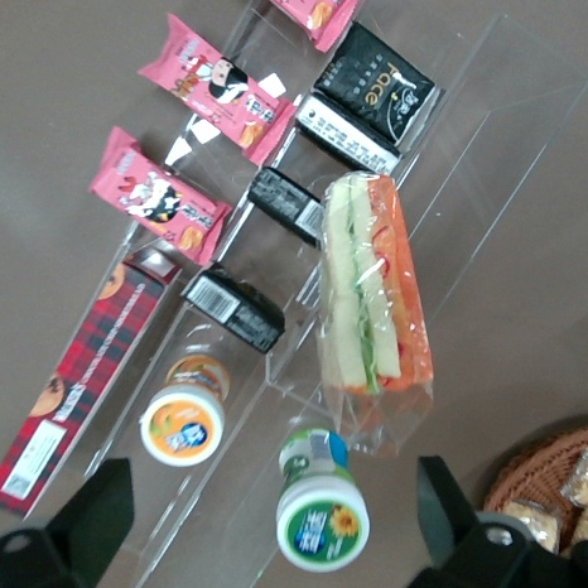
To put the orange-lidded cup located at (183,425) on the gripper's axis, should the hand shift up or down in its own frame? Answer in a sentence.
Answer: In gripper coordinates, the vertical direction toward the orange-lidded cup located at (183,425) is down.
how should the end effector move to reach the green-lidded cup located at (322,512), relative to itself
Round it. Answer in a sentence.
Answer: For the jaws to reach the green-lidded cup located at (322,512), they need to travel 1 in to the right, 4 in down and 5 in forward.
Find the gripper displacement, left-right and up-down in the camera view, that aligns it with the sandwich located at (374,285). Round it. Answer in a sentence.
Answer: For a straight-on approach to the sandwich located at (374,285), shift the end effector 2 in to the right and 2 in up.
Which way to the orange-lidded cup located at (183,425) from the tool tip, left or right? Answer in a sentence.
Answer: The side of the gripper that the orange-lidded cup located at (183,425) is on is the left.
